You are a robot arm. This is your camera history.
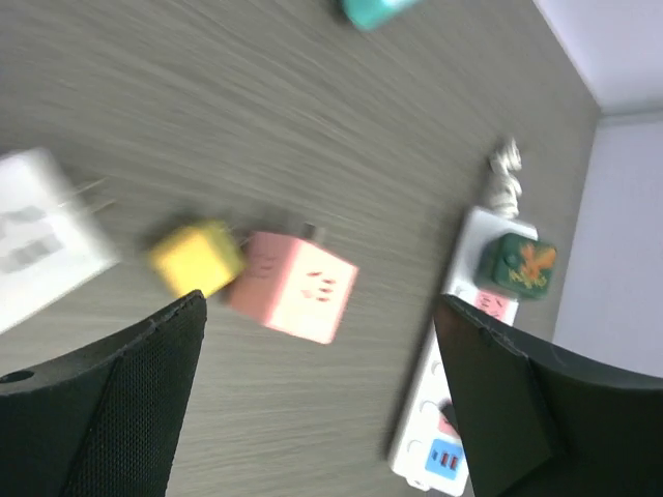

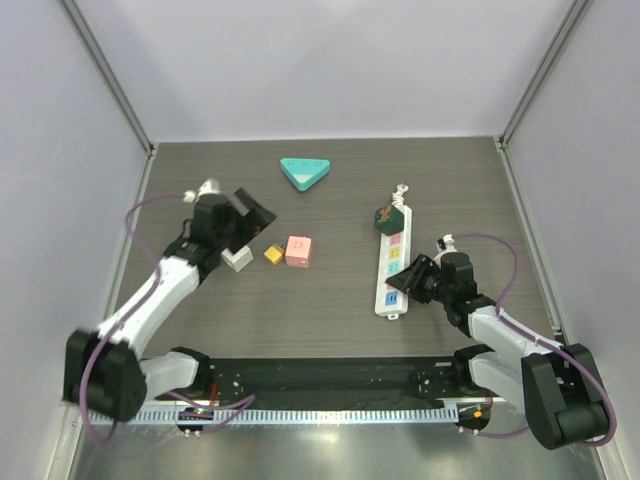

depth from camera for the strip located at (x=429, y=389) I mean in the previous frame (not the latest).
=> The strip located at (x=429, y=389) sits 42.3 centimetres from the camera.
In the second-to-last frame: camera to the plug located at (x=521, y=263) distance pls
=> The plug located at (x=521, y=263) is at a depth of 39.4 centimetres.
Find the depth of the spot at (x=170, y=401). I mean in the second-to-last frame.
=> The spot at (x=170, y=401) appears at a camera distance of 11.3 centimetres.
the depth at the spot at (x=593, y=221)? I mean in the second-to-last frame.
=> The camera's distance to the spot at (x=593, y=221) comes out to 74.7 centimetres.
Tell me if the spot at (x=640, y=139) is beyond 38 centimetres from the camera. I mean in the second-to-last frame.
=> yep
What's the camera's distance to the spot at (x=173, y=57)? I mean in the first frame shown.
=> The spot at (x=173, y=57) is at a depth of 24.8 centimetres.
